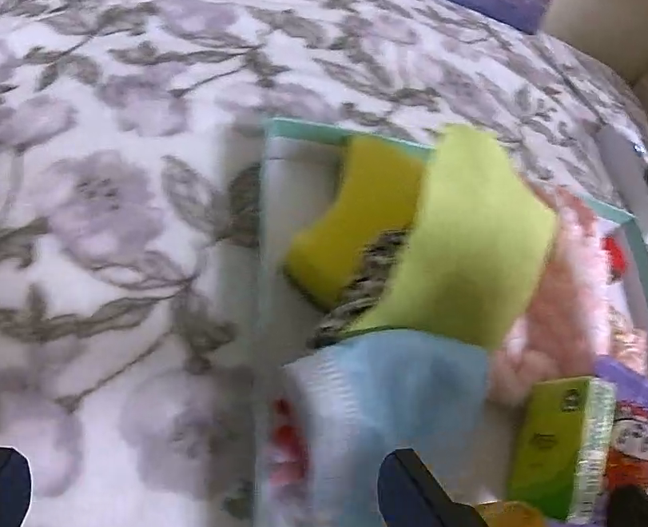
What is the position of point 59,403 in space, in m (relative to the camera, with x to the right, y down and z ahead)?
(-0.109, 0.058, 0.177)

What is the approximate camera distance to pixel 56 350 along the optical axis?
188 millimetres

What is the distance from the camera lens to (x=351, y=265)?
0.705ft

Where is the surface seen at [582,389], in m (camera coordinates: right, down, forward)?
(0.120, 0.051, 0.196)

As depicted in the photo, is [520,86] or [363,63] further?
[520,86]

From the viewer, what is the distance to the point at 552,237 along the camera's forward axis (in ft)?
0.753

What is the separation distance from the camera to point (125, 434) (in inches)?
7.10

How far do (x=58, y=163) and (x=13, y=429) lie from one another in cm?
14.5

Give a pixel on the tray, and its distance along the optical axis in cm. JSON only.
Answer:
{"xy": [496, 448], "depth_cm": 23.0}

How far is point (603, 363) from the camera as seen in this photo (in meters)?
0.209

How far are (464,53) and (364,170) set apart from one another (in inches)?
9.50

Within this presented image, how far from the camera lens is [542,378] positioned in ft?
0.772

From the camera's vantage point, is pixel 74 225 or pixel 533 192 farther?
pixel 533 192

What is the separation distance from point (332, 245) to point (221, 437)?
0.316ft

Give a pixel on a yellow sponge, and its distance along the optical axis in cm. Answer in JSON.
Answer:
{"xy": [351, 221], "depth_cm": 22.8}

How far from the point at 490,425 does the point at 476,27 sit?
40.1cm

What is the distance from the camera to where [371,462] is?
159 mm

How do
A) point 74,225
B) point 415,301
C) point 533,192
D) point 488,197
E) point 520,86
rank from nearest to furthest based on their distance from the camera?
point 415,301
point 488,197
point 74,225
point 533,192
point 520,86

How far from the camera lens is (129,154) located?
0.821ft
